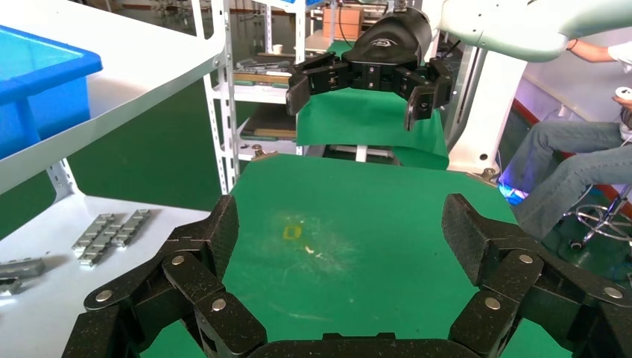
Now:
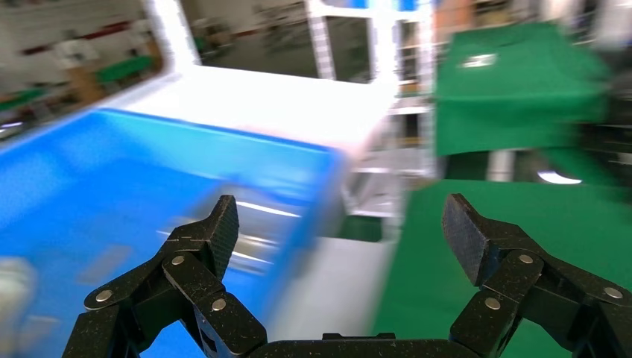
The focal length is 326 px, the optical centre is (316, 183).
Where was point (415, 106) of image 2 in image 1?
[287, 96]
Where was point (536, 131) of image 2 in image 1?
[386, 131]
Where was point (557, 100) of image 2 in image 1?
[401, 105]
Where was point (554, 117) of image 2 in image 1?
[399, 120]
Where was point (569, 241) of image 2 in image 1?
[370, 204]
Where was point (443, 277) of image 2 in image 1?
[255, 231]
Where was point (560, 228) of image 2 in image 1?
[367, 195]
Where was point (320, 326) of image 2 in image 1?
hidden
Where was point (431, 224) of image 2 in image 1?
[259, 187]
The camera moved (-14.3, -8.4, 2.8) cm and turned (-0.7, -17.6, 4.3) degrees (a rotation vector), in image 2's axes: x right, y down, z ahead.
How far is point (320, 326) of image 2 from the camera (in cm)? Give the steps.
Same point in image 1: hidden, so can't triangulate
Depth by eye ≈ 62.9 cm
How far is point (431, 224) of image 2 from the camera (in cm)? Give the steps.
Same point in image 1: (259, 187)
Lens distortion: small
Without the rotation = (259, 187) rotated by (0.7, 17.6, -4.3) degrees = (360, 183)
Disparity in x = 360 - 431 = -71 px
Pixels from centre = 360 - 316 = 44 px
Depth = (focal length * move right - pixels from centre * move ahead) / disparity = (326 * (-14.3) - 44 * 2.8) / (-71) = (-4661.8 - 123.2) / (-71) = -4785 / (-71) = 67.4 cm
